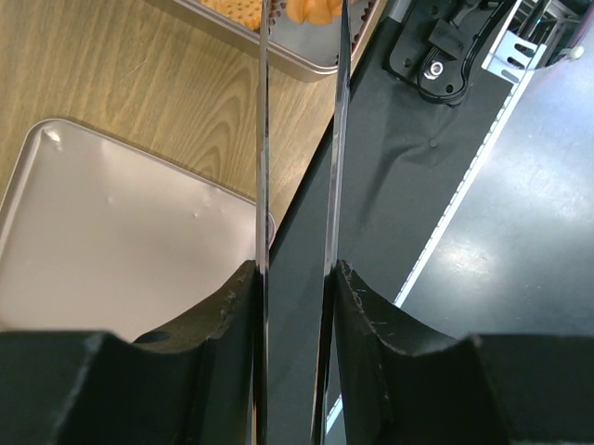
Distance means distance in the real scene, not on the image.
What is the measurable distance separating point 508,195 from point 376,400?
1.026 feet

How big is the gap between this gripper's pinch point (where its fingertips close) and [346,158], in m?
0.16

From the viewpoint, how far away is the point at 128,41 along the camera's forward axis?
0.25 meters

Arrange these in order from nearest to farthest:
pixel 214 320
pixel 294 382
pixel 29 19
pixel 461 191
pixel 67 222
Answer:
pixel 214 320 → pixel 29 19 → pixel 67 222 → pixel 461 191 → pixel 294 382

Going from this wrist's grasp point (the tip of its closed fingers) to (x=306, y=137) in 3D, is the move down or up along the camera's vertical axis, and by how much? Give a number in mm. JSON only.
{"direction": "up", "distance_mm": 87}

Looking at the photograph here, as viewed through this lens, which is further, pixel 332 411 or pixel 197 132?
pixel 332 411

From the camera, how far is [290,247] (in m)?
0.31

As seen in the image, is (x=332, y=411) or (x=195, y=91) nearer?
(x=195, y=91)

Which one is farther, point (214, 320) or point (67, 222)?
point (67, 222)

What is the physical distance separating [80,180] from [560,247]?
1.385 ft

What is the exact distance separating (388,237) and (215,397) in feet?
0.85

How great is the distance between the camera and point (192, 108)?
267 mm

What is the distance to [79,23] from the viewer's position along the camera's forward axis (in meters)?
0.24

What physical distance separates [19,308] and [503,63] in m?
0.43

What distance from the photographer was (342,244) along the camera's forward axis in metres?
0.31

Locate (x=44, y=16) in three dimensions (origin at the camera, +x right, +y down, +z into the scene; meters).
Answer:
(-0.170, -0.139, 0.238)

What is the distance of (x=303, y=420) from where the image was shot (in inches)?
13.95

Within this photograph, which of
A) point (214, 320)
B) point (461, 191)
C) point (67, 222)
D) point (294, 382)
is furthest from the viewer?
point (294, 382)

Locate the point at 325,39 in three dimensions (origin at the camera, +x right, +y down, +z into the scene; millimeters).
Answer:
(18, -132, 255)

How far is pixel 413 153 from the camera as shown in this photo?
0.973ft

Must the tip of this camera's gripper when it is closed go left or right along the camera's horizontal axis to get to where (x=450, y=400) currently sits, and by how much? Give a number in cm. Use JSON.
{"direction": "right", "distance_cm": 1.9}

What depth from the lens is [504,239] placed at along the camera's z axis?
0.33 metres

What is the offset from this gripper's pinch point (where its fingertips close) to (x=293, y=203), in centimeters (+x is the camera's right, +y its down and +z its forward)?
(-0.3, -3.6, 14.8)

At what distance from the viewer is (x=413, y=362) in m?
0.04

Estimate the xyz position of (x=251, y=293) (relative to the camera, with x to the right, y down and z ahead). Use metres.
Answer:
(-0.016, 0.023, 0.120)

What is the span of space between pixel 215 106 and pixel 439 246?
0.733 ft

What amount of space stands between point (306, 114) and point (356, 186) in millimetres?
71
